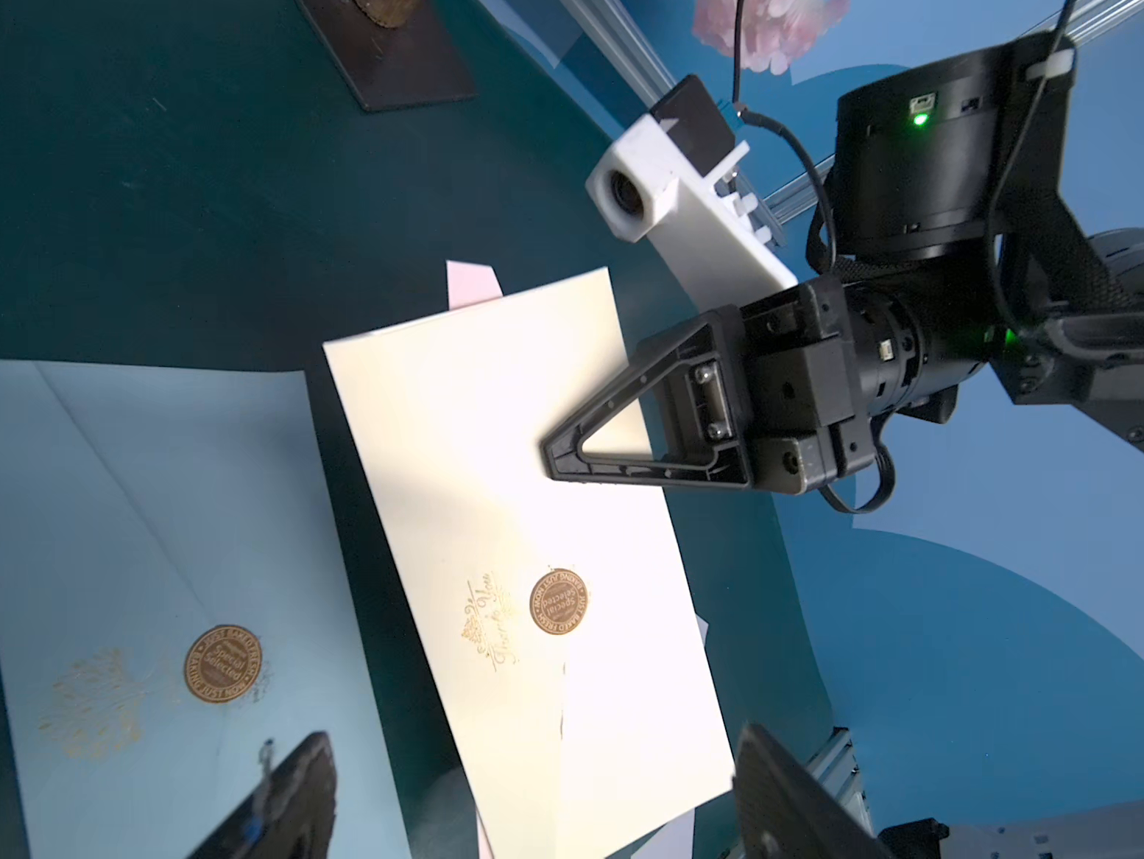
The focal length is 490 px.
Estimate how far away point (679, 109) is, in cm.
17.0
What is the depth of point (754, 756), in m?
0.082
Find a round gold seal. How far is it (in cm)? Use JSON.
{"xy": [219, 667], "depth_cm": 18.2}
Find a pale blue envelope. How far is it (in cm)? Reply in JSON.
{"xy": [156, 522], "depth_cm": 17.9}
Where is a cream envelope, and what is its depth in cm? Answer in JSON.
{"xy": [582, 716], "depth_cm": 19.4}
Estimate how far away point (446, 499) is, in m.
0.174
